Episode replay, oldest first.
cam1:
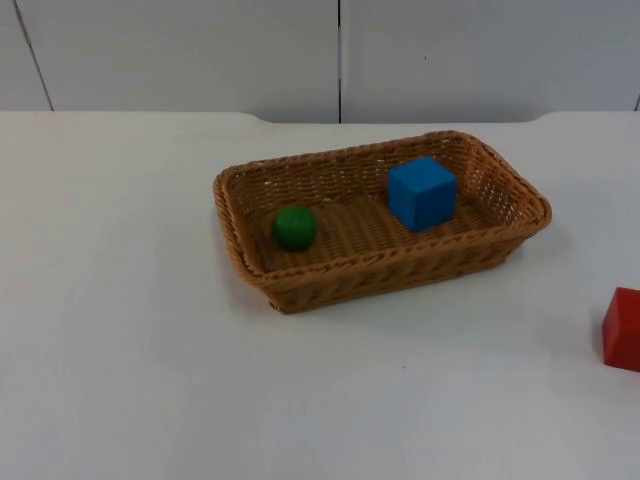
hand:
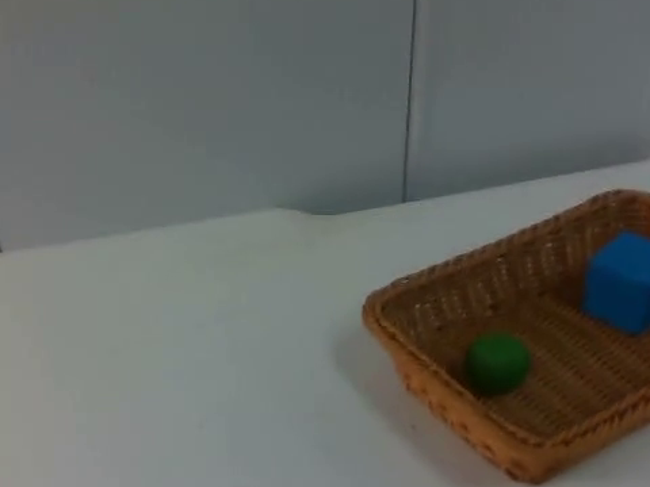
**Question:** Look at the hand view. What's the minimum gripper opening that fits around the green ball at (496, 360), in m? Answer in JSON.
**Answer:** {"result_m": 0.043}

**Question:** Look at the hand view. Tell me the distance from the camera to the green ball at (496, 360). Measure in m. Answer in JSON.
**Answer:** {"result_m": 0.569}

